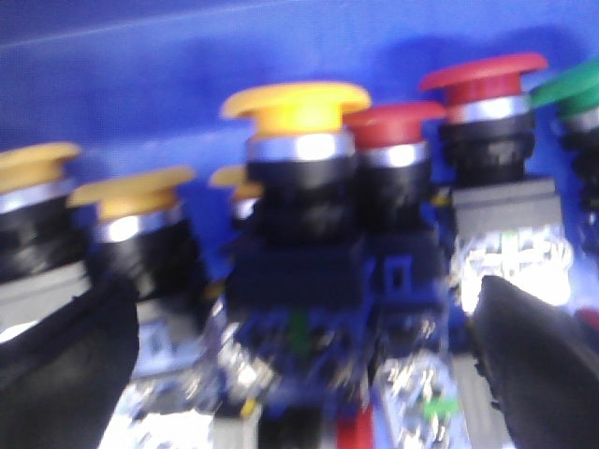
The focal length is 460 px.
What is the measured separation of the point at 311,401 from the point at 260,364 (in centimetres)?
1.6

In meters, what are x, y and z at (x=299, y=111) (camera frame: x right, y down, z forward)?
(0.000, -0.022, 0.110)

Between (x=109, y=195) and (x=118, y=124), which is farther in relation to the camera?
(x=118, y=124)

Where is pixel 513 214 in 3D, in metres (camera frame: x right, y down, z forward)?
(0.066, 0.003, 0.143)

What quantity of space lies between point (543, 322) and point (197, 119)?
133 millimetres

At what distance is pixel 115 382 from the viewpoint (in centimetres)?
9.1

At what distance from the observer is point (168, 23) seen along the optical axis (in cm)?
17.0

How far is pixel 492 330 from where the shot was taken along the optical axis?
0.310 ft

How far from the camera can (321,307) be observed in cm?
11.3

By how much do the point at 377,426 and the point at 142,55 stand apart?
156 millimetres

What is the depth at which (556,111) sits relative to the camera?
0.153 meters

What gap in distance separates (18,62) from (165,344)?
0.390 ft

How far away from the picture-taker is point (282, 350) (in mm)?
117

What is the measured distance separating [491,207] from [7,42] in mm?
180

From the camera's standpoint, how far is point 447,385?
147mm

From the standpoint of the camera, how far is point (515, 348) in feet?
0.285

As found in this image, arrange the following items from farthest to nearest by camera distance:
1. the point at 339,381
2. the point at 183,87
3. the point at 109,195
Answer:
the point at 183,87 > the point at 109,195 > the point at 339,381

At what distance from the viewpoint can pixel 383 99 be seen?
0.170 metres

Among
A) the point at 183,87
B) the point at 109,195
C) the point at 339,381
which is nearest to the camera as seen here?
the point at 339,381

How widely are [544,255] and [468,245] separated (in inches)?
0.93

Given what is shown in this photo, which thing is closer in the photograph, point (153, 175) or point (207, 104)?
point (153, 175)

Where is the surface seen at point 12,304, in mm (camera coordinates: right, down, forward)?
(-93, 32, 149)

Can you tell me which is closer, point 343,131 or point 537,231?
point 343,131
